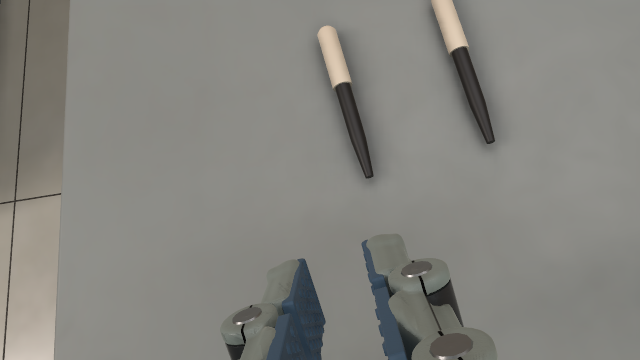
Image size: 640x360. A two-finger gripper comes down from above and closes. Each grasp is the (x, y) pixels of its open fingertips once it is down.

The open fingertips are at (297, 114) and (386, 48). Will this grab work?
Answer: Yes

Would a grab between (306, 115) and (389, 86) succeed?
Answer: Yes

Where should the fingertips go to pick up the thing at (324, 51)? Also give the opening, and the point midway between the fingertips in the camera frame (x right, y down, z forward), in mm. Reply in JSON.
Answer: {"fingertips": [[318, 113], [378, 94]], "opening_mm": 32, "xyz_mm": [14, -38, 280]}

